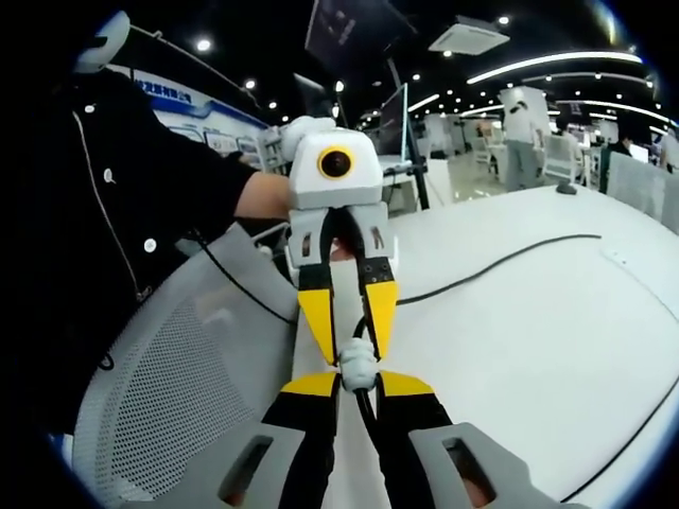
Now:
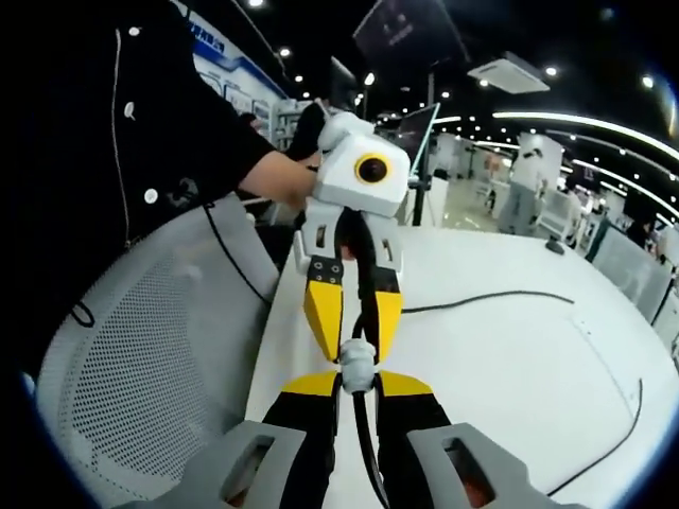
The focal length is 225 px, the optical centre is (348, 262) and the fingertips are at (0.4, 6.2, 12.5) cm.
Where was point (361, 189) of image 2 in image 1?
[332, 186]
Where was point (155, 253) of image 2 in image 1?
[171, 301]
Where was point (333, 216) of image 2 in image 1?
[318, 221]
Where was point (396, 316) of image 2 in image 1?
[391, 305]
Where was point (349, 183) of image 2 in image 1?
[319, 184]
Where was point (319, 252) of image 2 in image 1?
[306, 261]
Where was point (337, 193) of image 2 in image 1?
[313, 197]
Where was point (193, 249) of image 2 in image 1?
[207, 290]
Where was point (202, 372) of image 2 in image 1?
[246, 407]
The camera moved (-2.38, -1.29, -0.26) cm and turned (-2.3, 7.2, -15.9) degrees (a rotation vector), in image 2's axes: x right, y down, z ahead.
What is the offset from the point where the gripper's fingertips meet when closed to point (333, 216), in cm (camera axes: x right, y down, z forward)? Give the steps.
Match in image 1: (318, 221)
Lens distortion: small
With the camera's turn undone = (318, 221) rotated by (2.3, -7.2, 15.9) degrees = (303, 200)
Parallax in x = 303 - 333 = -30 px
Pixels from centre = 303 - 348 = -45 px
Depth = (focal length · move right - pixels from centre · move ahead) / parallax = (225 · (-2.38) - (-45) · (-0.26)) / (-30) = (-535.5 - 11.7) / (-30) = -547.2 / (-30) = 18.2 cm
Right of the camera = (x - centre x) · depth / focal length = (333 - 348) · 18.2 / 225 = -1.2 cm
Down from the camera = (y - centre y) · depth / focal length = (216 - 262) · 18.2 / 225 = -3.7 cm
From the fingertips = (right, down, depth) - fingertips = (-1.2, -3.7, 18.2) - (0.4, 6.2, 12.5) = (-1.6, -9.9, 5.7) cm
Between the fingers? no
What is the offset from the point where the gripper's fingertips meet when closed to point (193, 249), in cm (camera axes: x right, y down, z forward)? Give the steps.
Match in image 1: (207, 290)
Lens distortion: too large to triangulate
Depth by eye ≈ 22.1 cm
Right of the camera ≈ -18.3 cm
Down from the camera ≈ -1.5 cm
From the fingertips = (right, down, depth) - fingertips = (-18.3, -1.5, 22.1) - (0.4, 6.2, 12.5) = (-18.7, -7.7, 9.6) cm
Between the fingers? no
